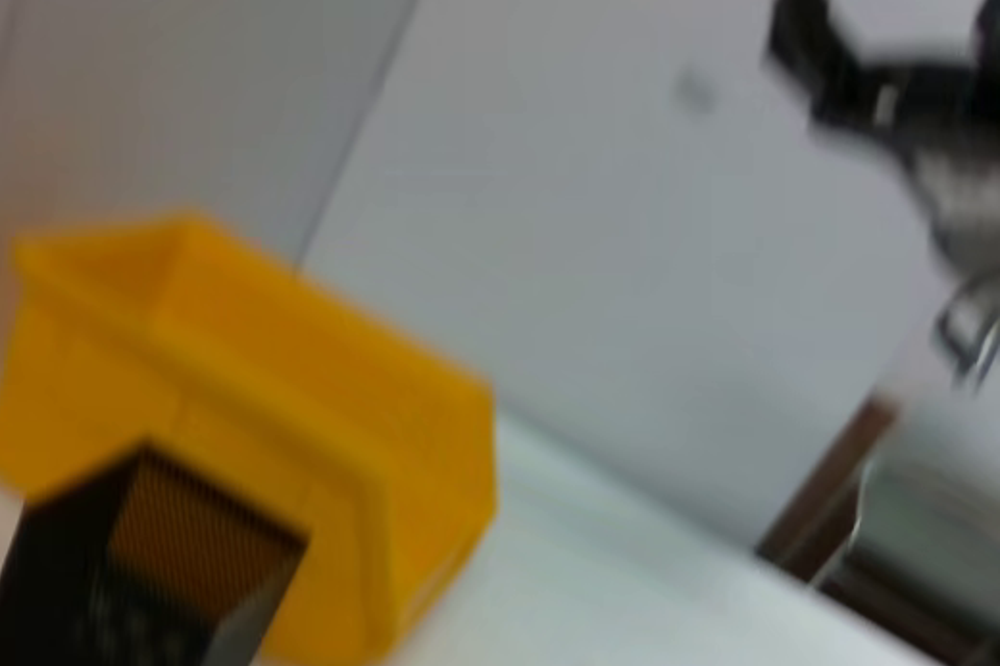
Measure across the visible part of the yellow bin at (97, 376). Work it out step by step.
Actual span ≈ 23.0 cm
Opposite edges: (19, 311), (458, 566)
Span in the image = √((458 - 19)² + (566 - 311)²) = 508 px
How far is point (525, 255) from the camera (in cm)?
81.6
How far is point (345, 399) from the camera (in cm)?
58.5
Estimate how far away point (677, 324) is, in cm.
80.5
